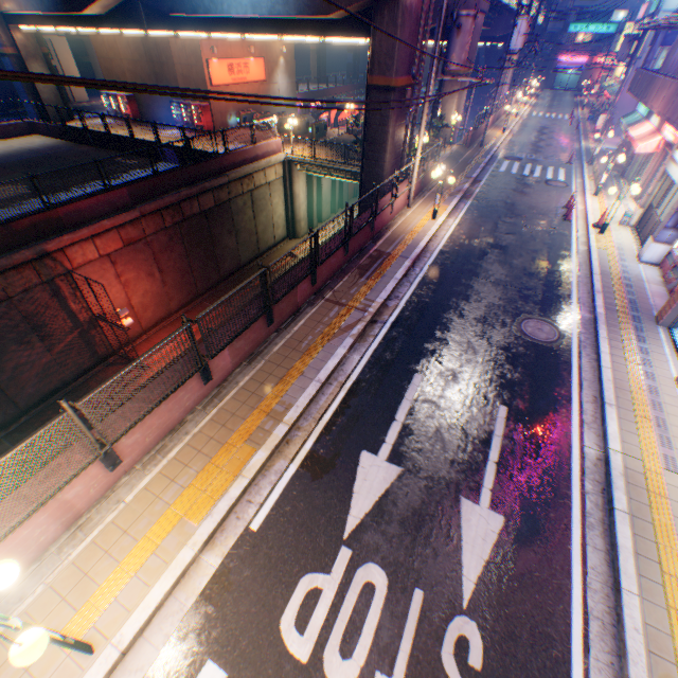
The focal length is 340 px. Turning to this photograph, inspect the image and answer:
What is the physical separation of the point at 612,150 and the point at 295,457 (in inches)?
1448

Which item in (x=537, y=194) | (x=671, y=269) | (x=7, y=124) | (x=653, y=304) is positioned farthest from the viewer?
(x=7, y=124)

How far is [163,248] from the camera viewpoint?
58.0ft

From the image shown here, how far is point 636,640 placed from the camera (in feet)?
16.0

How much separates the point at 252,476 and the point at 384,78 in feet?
56.3

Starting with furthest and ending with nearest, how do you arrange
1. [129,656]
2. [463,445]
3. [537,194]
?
[537,194] > [463,445] > [129,656]

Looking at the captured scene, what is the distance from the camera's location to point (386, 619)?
5.13 metres

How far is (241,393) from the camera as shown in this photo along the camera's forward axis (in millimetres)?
8023

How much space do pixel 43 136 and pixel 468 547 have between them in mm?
36810

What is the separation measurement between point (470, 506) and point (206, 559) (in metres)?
4.79

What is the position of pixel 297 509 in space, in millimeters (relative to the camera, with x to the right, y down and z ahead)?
(-777, 3158, 6297)

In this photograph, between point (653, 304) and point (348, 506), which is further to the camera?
point (653, 304)

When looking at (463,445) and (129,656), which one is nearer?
(129,656)

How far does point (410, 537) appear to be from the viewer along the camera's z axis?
5988 mm

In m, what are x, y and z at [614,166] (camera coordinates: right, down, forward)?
(19.98, -12.47, 24.55)

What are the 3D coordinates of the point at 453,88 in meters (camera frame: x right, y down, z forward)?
(8.65, -18.85, 25.50)

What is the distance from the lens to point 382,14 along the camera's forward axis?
13930 mm

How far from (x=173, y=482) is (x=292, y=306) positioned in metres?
5.54

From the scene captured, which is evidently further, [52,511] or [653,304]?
[653,304]

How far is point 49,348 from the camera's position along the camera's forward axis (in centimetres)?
1434

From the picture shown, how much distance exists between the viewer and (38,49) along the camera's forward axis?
26547mm

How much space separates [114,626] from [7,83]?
5091cm

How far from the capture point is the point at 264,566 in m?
5.60
